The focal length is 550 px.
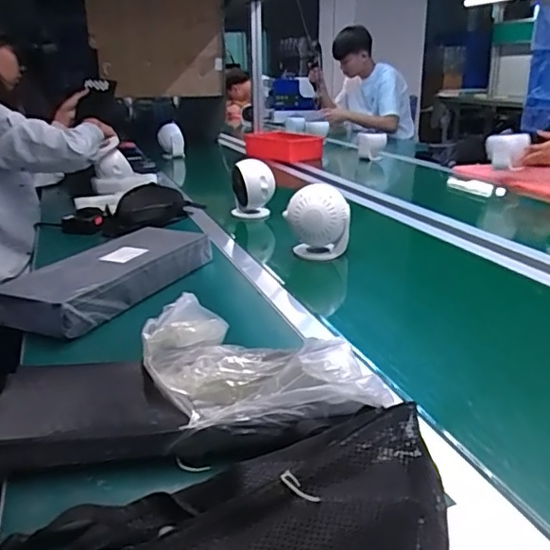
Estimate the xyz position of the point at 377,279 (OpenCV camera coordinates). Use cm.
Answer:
(19.0, 0.8, 102.6)

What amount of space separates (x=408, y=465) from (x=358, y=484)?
0.133 ft

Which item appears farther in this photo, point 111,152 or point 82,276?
point 111,152

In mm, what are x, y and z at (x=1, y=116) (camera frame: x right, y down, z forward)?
(-678, -392, 1372)

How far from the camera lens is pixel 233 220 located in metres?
1.379

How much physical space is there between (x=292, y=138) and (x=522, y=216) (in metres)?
0.882

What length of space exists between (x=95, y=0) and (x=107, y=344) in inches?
78.66

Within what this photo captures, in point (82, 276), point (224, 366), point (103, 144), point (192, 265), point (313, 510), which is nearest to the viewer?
point (313, 510)

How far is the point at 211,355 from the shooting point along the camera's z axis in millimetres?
603

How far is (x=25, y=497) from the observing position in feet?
1.518

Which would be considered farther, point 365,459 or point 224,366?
point 224,366

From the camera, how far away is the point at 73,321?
0.726 metres

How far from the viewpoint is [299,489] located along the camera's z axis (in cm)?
37.7

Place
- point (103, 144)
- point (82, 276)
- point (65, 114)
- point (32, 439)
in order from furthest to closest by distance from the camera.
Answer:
point (65, 114)
point (103, 144)
point (82, 276)
point (32, 439)

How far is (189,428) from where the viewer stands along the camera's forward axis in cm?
49.3

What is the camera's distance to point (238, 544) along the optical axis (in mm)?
349

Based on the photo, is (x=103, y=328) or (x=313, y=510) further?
(x=103, y=328)

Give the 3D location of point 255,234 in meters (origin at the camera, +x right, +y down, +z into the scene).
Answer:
(-0.048, -0.099, 1.369)

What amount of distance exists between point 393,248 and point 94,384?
66.6 centimetres

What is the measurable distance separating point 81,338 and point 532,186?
4.595 feet

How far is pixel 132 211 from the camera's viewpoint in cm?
126.9

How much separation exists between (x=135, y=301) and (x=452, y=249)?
0.586 m

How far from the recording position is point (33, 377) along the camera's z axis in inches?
22.93
